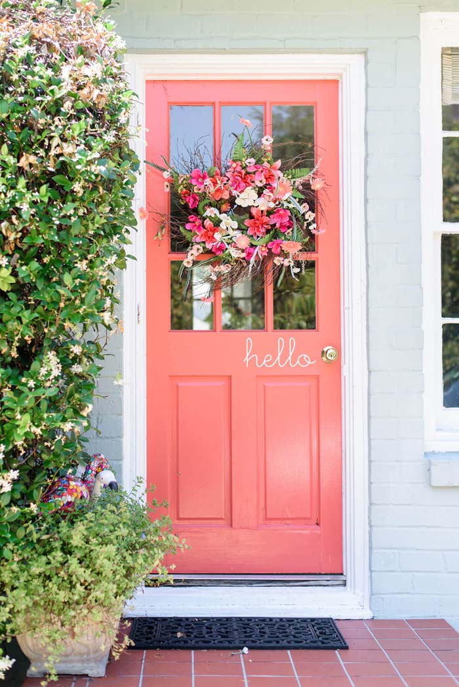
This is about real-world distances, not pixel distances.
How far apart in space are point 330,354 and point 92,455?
3.86 ft

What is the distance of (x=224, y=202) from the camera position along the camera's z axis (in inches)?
123

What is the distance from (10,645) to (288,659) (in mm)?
1107

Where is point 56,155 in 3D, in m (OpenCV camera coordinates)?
(-0.60, -0.65, 2.39)

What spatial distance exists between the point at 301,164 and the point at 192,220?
594mm

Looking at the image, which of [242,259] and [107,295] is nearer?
[107,295]

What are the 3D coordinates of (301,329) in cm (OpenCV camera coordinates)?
(34, -7, 326)

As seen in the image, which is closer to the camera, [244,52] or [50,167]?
[50,167]

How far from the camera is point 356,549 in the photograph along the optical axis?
10.3 ft

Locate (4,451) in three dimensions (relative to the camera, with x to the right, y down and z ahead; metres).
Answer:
(-0.77, 0.37, 2.37)

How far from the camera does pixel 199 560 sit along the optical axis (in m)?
3.21

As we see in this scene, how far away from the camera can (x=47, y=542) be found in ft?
8.04

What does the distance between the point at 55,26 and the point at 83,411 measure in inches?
53.4

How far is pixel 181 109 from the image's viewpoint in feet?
10.7

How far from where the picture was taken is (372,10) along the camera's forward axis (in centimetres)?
313

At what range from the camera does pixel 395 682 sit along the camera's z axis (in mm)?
2521

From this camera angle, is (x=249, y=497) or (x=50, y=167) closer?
(x=50, y=167)

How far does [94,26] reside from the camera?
8.18 feet

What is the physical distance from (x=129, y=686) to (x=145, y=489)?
2.48 ft

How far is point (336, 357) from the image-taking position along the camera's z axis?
3223mm

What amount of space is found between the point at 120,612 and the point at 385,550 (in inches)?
48.9
